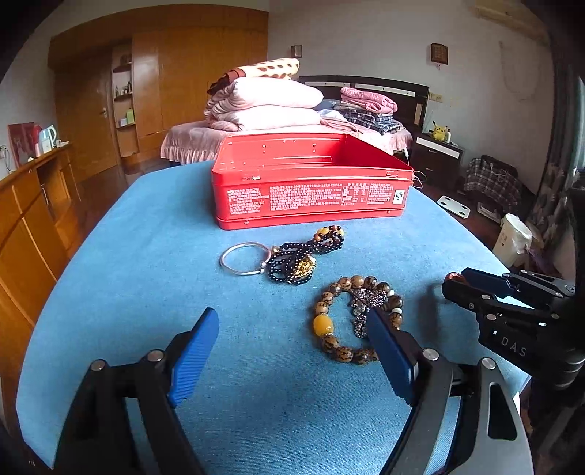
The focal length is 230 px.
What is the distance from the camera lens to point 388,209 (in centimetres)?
26.8

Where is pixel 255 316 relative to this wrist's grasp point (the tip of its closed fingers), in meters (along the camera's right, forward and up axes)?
(-0.027, 0.027, -0.015)

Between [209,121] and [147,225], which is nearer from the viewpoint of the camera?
[147,225]

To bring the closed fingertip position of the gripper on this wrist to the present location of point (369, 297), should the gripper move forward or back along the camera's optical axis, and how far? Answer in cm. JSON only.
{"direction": "forward", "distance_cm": 3.4}

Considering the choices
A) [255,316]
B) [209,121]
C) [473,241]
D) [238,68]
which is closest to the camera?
[255,316]

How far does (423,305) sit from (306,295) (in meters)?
0.10

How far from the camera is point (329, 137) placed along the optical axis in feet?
1.35

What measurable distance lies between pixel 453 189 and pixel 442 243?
209.9cm

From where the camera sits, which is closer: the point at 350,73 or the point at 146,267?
the point at 146,267

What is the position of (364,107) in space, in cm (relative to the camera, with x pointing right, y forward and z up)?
(58.2, 149.0, 114.6)

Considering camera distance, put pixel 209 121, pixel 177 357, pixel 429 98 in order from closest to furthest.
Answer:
pixel 177 357
pixel 209 121
pixel 429 98

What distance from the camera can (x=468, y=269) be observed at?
163 millimetres

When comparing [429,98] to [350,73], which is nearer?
[429,98]

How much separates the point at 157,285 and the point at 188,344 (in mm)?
128

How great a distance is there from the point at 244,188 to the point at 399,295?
17.5 cm

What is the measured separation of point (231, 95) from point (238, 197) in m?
1.08

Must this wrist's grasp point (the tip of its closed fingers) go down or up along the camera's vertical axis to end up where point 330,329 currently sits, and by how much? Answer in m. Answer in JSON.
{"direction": "down", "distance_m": 0.019}

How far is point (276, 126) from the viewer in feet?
3.76

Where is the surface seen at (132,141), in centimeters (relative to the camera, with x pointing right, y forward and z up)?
(-233.7, 238.4, 156.8)

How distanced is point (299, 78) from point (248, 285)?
357.6 centimetres

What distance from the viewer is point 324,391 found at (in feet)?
0.38

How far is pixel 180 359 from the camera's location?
0.07m

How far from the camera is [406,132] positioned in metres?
1.82

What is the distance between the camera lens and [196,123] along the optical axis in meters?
1.57

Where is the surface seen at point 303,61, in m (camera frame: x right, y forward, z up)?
(0.166, 2.463, 2.781)

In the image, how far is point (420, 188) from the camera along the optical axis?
175.0 centimetres

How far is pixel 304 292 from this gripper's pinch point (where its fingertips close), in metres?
0.05
